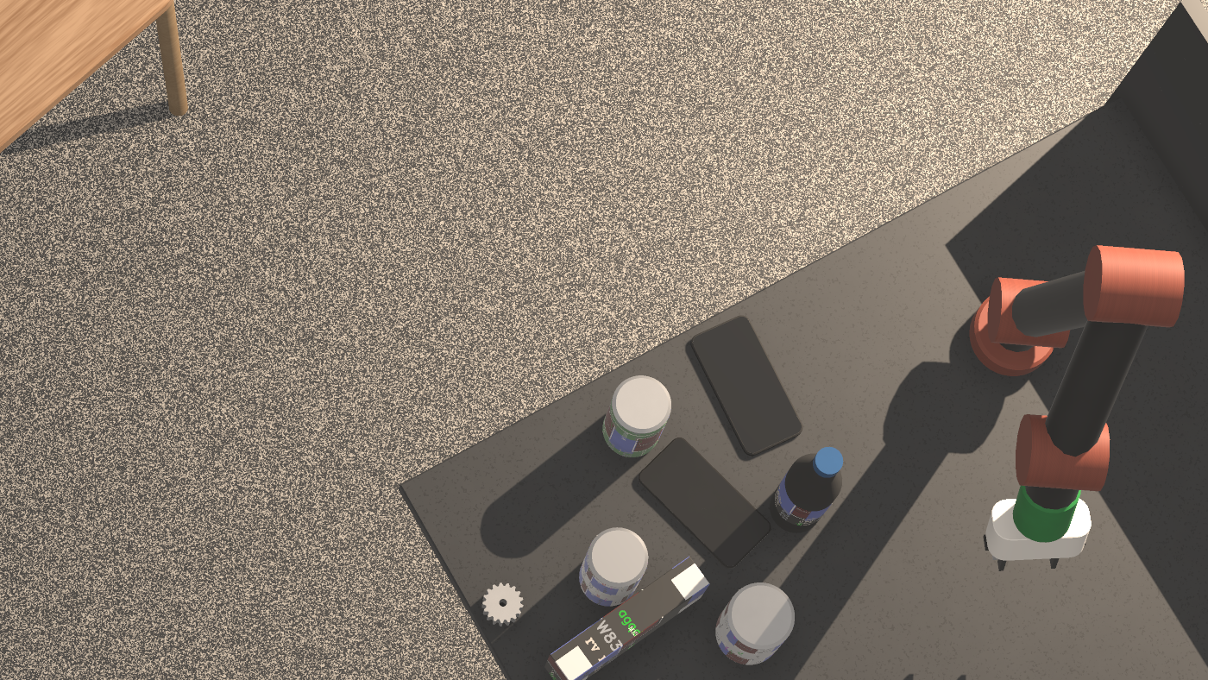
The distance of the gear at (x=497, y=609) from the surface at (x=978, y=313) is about 0.7 m.
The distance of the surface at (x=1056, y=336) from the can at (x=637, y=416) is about 0.5 m.
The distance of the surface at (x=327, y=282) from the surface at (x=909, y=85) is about 0.9 m.
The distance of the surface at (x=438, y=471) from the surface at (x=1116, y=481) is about 0.8 m.
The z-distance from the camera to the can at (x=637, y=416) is 3.2 m.
